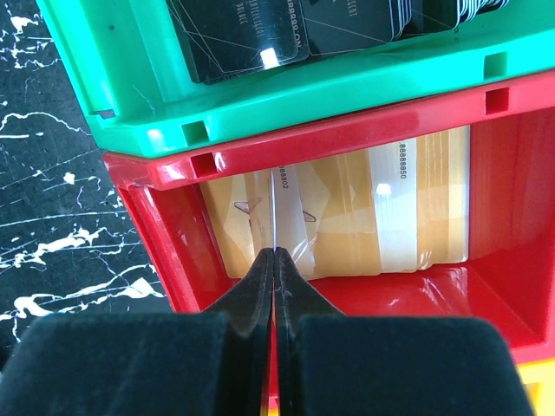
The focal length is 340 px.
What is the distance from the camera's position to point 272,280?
4.11 inches

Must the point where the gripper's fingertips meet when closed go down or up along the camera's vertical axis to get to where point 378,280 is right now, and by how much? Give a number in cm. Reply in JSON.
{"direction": "down", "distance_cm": 2.0}

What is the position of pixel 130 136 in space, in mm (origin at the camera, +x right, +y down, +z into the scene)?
(-47, -24, 108)

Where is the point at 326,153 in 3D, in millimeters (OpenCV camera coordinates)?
(15, -17, 103)

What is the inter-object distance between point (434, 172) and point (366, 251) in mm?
55

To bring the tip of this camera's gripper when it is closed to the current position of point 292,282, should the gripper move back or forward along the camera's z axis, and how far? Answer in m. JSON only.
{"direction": "back", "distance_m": 0.048}

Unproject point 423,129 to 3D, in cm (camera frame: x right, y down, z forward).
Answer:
(4.4, -2.5, 10.1)

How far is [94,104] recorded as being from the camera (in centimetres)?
13.5

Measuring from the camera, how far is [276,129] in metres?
0.10

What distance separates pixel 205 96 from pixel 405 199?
0.364 feet

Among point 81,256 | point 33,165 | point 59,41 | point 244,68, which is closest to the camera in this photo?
point 59,41

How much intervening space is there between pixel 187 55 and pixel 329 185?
93mm

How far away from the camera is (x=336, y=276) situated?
0.675 feet

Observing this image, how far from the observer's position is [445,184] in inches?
6.77

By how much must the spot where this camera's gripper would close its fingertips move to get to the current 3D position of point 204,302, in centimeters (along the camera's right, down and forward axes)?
(-3.7, 2.8, 2.8)

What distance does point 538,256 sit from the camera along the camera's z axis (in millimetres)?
135

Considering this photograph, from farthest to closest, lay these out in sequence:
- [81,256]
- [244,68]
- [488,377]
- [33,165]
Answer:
[81,256] → [33,165] → [244,68] → [488,377]

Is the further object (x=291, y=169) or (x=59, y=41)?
(x=291, y=169)

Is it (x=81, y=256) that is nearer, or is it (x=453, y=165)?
(x=453, y=165)

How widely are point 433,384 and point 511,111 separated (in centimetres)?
10.0

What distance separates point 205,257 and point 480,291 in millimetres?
147

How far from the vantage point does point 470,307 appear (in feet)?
0.55

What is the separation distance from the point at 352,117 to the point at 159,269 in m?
0.12

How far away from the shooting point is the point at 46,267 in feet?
0.69

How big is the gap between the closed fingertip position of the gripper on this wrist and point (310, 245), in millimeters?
47

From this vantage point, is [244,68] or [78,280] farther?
[78,280]

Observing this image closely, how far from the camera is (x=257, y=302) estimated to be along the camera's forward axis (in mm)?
86
